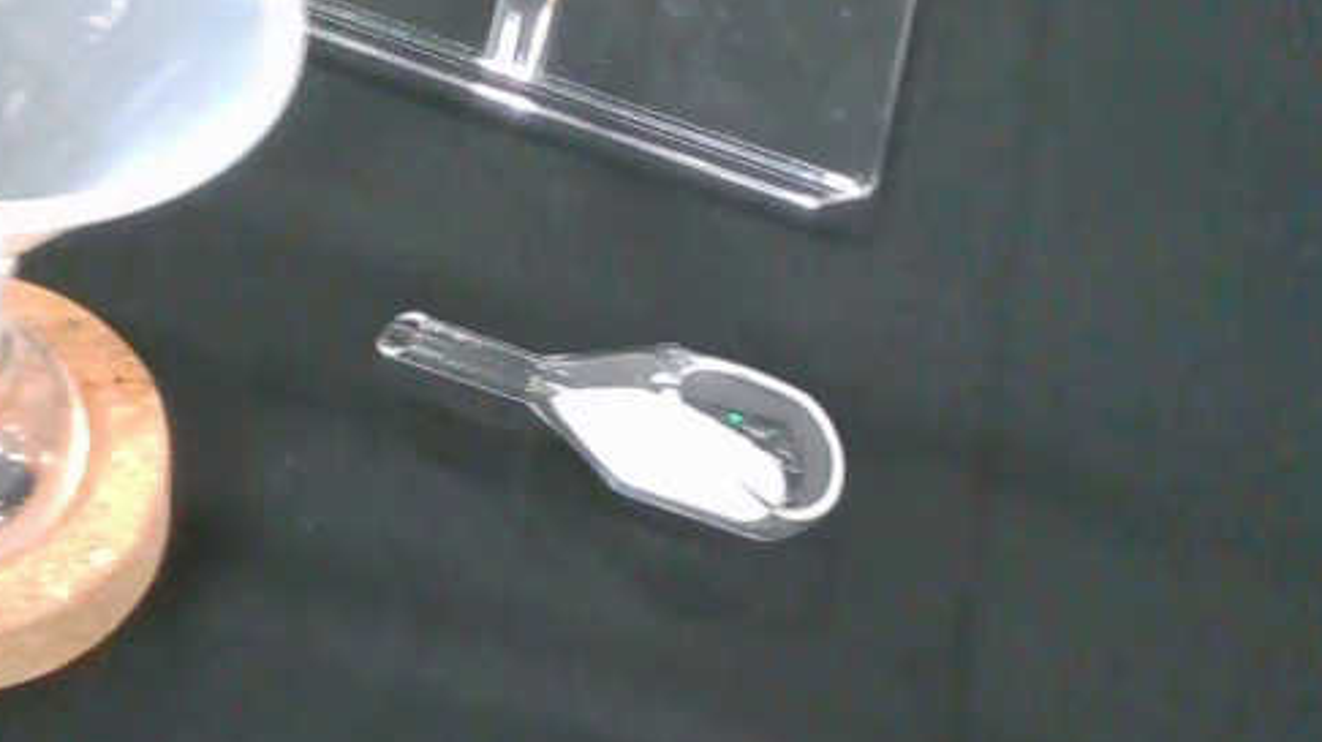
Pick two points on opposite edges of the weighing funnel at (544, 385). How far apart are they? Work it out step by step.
Real span ≈ 10.9 cm
Edge pixels: (382, 331), (844, 485)
Span in the image = √((844 - 382)² + (485 - 331)²) = 487 px
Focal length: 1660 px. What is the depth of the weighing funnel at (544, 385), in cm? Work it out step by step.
Distance from the camera = focal length · real span / span in the image = 1660 · 10.9 / 487 = 37.2 cm
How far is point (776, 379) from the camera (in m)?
0.397
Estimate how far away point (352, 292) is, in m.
0.379
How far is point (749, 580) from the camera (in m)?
0.372
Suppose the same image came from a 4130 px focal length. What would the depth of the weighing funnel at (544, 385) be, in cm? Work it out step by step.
Distance from the camera = focal length · real span / span in the image = 4130 · 10.9 / 487 = 92.4 cm
